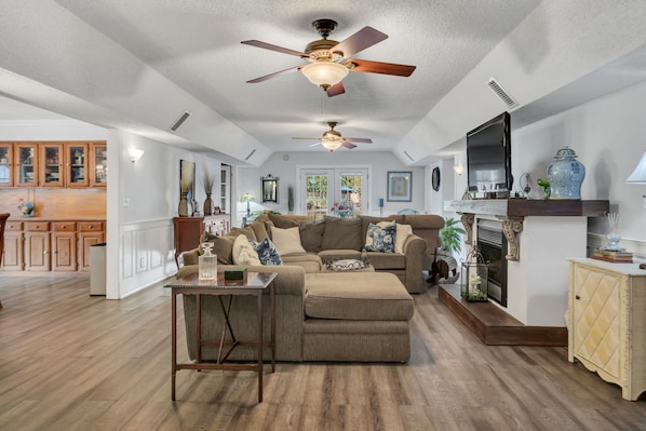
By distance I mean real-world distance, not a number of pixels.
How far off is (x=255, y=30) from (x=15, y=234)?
603 centimetres

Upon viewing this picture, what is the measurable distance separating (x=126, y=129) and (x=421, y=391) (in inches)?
177

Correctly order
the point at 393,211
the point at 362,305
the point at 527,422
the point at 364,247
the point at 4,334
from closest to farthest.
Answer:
the point at 527,422, the point at 362,305, the point at 4,334, the point at 364,247, the point at 393,211

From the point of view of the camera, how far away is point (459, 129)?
578cm

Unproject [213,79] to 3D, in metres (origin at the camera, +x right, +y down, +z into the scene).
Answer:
(-1.16, -1.45, 4.63)

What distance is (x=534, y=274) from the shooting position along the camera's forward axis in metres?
3.73

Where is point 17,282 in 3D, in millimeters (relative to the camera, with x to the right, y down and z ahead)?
(-4462, 978, 6437)

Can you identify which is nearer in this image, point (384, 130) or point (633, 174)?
point (633, 174)

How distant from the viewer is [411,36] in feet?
11.4

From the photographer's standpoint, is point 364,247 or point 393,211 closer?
point 364,247

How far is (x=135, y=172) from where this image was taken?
5.86 meters

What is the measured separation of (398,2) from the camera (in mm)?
2899

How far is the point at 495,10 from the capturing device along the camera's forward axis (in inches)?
116

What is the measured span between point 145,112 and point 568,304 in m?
4.43

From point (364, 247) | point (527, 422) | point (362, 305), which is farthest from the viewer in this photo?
point (364, 247)

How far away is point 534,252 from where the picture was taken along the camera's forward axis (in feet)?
12.2

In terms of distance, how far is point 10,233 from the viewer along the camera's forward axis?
707 centimetres

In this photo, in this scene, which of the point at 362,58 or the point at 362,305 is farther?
the point at 362,58

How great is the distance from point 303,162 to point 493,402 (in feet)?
29.5

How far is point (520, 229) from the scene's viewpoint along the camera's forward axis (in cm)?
377

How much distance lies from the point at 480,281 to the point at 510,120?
5.55 feet

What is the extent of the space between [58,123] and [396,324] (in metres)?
6.70

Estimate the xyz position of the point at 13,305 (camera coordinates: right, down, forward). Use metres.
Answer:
(-3.59, 1.04, 5.11)
